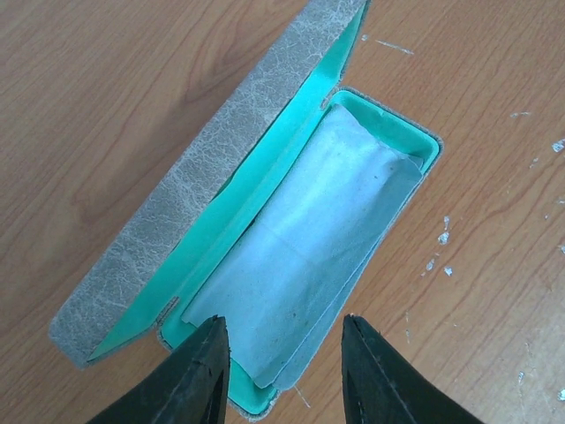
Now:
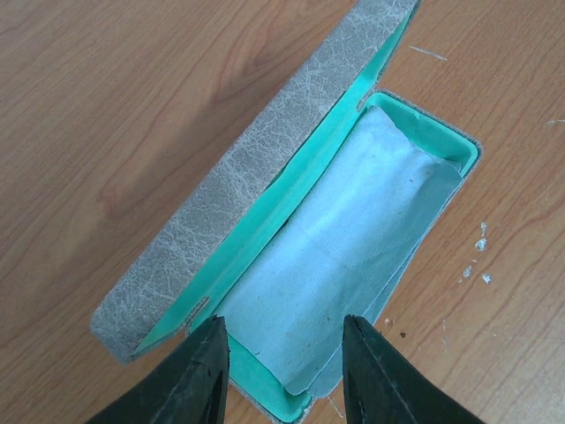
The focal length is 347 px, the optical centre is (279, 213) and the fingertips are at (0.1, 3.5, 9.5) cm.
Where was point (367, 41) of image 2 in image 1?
[312, 47]
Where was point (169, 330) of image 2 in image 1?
[139, 331]
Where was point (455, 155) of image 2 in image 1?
[418, 150]
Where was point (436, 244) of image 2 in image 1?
[400, 239]
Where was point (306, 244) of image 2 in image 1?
[274, 242]
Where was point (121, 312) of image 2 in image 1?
[76, 321]
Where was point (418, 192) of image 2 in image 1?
[382, 188]
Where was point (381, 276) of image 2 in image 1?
[344, 272]
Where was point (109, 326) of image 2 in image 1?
[65, 334]
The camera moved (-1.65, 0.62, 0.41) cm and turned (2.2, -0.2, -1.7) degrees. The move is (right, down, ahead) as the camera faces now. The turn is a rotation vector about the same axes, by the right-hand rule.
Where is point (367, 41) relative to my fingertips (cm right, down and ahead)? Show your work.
In image 1: (312, 47)
Lens distortion: small
With the camera's turn undone = (312, 47) rotated by (-2.2, 0.2, 1.7) degrees = (317, 64)
Parallax in x = 317 - 367 = -50 px
Pixels from centre = 317 - 279 = 38 px
Depth = (focal length · move right - pixels from centre · move ahead) / parallax = (347 · (-1.65) - 38 · 0.41) / (-50) = (-572.55 - 15.58) / (-50) = -588.13 / (-50) = 11.8 cm
Right of the camera = (x - centre x) · depth / focal length = (367 - 279) · 11.8 / 347 = 3.0 cm
Down from the camera = (y - centre y) · depth / focal length = (41 - 213) · 11.8 / 347 = -5.8 cm
Offset = (right, down, depth) - fingertips = (3.0, -5.8, 11.8) - (0.1, 3.5, 9.5) = (2.9, -9.3, 2.3) cm
Between the fingers? no
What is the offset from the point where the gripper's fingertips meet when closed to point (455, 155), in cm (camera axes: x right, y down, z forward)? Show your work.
In image 1: (418, 150)
Lens distortion: small
With the camera's turn undone = (418, 150) rotated by (-2.2, 0.2, 1.7) degrees = (420, 168)
Parallax in x = 420 - 455 = -35 px
Pixels from centre = 420 - 279 = 141 px
Depth = (focal length · move right - pixels from centre · move ahead) / parallax = (347 · (-1.65) - 141 · 0.41) / (-35) = (-572.55 - 57.81) / (-35) = -630.36 / (-35) = 18.0 cm
Right of the camera = (x - centre x) · depth / focal length = (455 - 279) · 18.0 / 347 = 9.1 cm
Down from the camera = (y - centre y) · depth / focal length = (155 - 213) · 18.0 / 347 = -3.0 cm
Offset = (right, down, depth) - fingertips = (9.1, -3.0, 18.0) - (0.1, 3.5, 9.5) = (9.0, -6.5, 8.5) cm
Between the fingers? no
